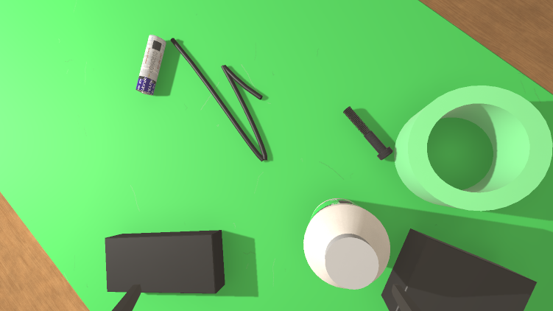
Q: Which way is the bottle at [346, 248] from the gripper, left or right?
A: Right.
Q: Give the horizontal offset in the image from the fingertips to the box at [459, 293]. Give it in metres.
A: Right 0.162 metres.
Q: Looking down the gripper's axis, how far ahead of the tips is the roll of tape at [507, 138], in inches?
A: Around 5.9 inches.
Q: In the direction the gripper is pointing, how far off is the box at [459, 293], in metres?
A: Around 0.082 metres.
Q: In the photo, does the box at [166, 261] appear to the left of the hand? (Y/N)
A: Y.
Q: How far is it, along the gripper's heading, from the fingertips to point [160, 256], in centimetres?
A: Around 16.2 centimetres.
